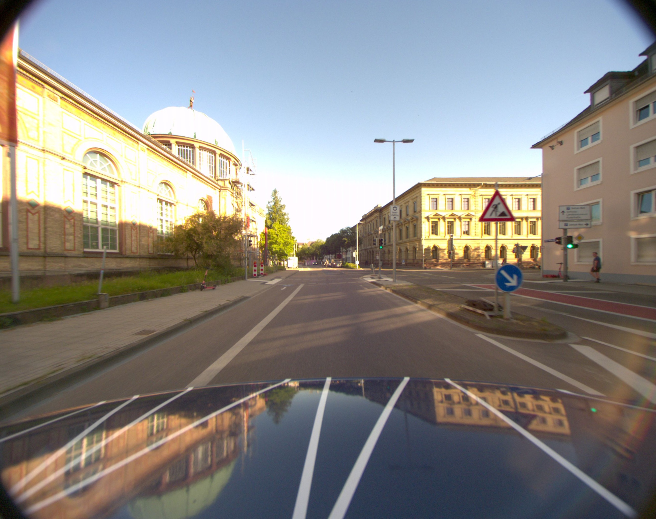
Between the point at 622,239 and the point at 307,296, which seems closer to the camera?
the point at 307,296

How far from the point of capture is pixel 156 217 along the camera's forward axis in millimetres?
16830

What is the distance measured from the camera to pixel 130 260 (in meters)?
14.6

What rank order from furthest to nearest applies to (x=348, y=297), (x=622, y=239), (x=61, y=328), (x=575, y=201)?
(x=575, y=201) > (x=622, y=239) > (x=348, y=297) > (x=61, y=328)

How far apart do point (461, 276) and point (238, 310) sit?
2093 centimetres

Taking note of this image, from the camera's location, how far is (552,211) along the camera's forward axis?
18597 millimetres

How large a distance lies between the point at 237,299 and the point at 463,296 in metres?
9.57

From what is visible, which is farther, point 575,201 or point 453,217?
point 453,217

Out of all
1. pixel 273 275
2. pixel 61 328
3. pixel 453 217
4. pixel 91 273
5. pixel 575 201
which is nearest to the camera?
pixel 61 328

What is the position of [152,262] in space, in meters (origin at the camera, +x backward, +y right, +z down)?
(-16.40, -12.57, 0.02)

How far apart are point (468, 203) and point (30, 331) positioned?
53.6 meters

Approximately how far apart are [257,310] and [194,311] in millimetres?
1997

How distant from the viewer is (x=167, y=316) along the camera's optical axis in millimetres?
6755

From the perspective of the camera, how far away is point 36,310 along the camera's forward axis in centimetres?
574

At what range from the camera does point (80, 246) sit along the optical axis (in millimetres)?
11829

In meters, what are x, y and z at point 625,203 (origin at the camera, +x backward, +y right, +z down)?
(-13.80, 17.77, -3.52)

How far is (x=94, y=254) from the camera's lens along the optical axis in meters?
12.6

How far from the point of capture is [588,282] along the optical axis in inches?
578

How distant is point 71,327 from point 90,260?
9301 mm

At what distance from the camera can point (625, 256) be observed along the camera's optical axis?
1381cm

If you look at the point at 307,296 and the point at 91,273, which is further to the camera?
the point at 91,273

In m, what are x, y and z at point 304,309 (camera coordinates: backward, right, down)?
(-8.04, -0.85, 1.65)

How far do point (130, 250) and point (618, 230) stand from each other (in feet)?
100
